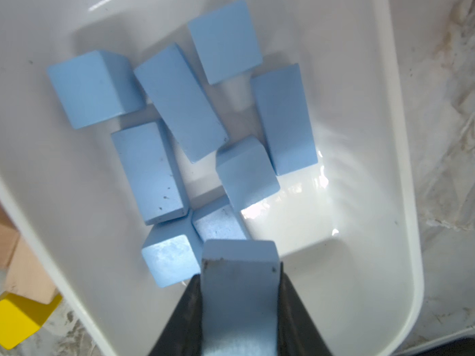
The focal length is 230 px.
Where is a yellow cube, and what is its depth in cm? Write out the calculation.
Pixel: (15, 316)
Edges: (2, 294), (37, 330)
Apparent span = √((37 - 2)² + (330 - 294)²) = 50 px
Physical span ≈ 3.2 cm
Depth = focal length × physical span / apparent span = 230 × 3.2 / 50 = 14.7 cm
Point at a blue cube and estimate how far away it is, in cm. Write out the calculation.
Pixel: (141, 144)
Edges: (136, 126), (167, 220)
Apparent span = √((167 - 136)² + (220 - 126)²) = 99 px
Physical span ≈ 5.8 cm
Depth = focal length × physical span / apparent span = 230 × 5.8 / 99 = 13.5 cm
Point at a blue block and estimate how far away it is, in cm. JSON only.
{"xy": [94, 83], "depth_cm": 11.1}
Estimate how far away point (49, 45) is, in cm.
12.2
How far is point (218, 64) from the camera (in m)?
0.115
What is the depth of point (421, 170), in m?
0.174
